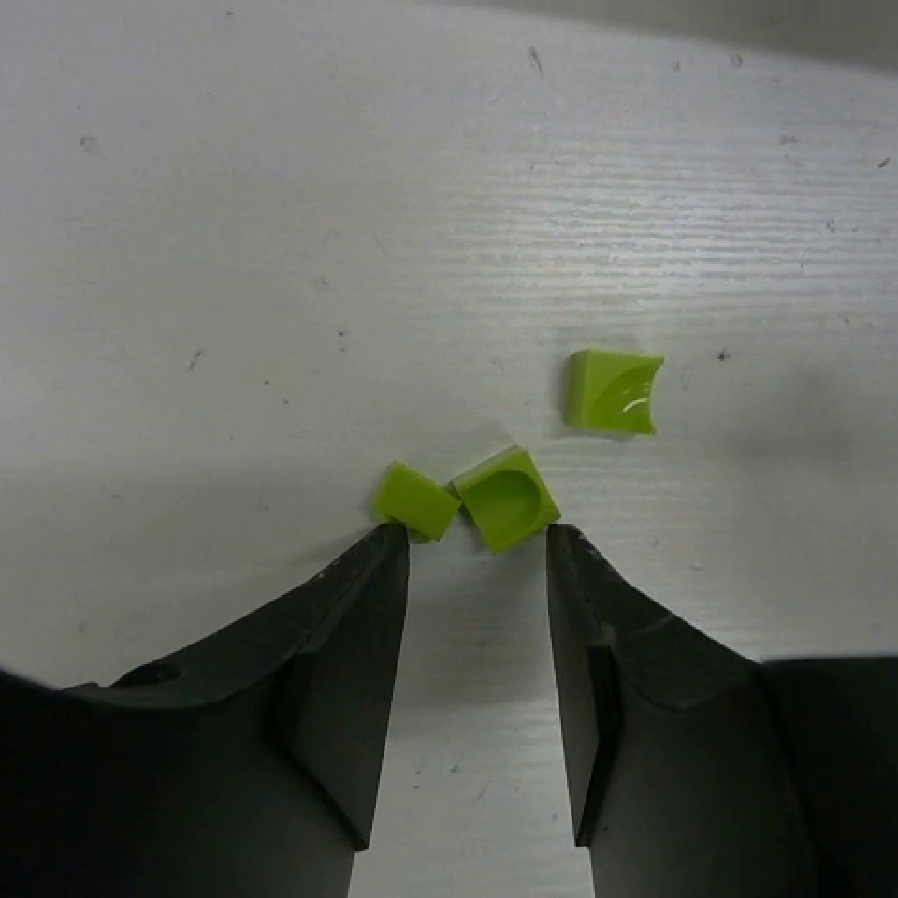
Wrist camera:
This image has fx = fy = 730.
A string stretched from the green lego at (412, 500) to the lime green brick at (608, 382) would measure 5cm.
